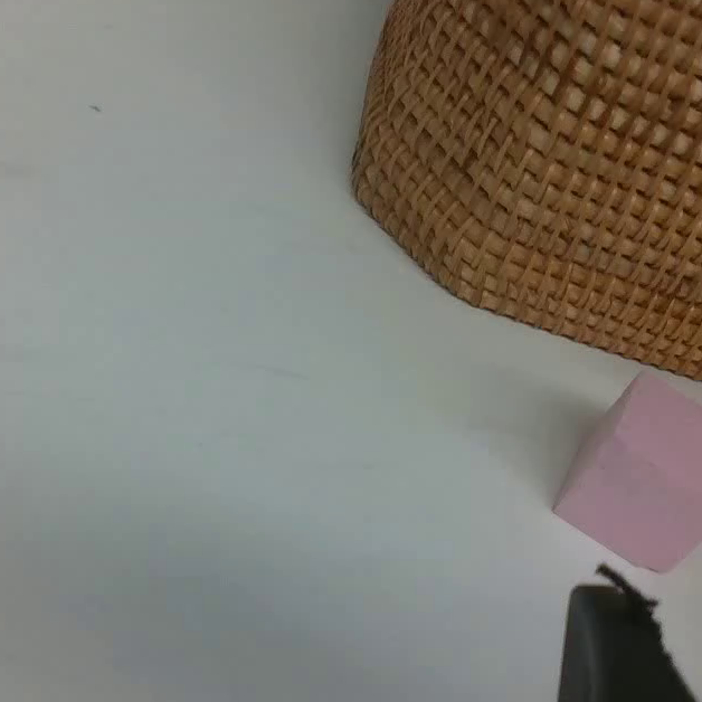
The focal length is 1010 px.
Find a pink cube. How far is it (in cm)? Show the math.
Position in the image: (653, 480)
Edge pixels: (610, 548), (701, 406)
Span in the image = √((701 − 610)² + (548 − 406)²) = 169 px
True span ≈ 4.6 cm
Depth = focal length × true span ÷ span in the image = 1010 × 4.6 ÷ 169 = 27.5 cm
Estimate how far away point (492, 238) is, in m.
0.309
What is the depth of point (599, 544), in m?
0.277
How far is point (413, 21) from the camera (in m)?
0.307
